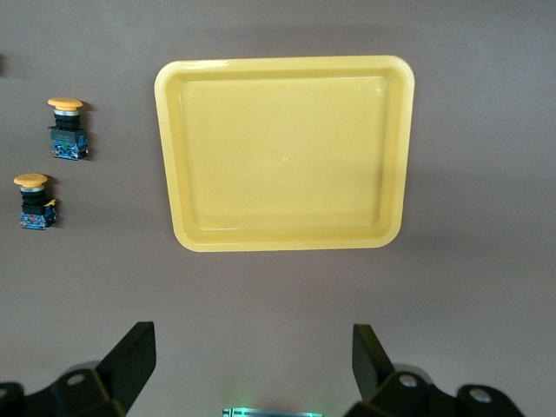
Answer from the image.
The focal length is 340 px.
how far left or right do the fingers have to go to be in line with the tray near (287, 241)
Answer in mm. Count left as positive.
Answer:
-24
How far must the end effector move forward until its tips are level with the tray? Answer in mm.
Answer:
341
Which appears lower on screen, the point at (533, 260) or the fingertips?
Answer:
the fingertips
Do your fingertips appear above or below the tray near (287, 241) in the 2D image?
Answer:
below
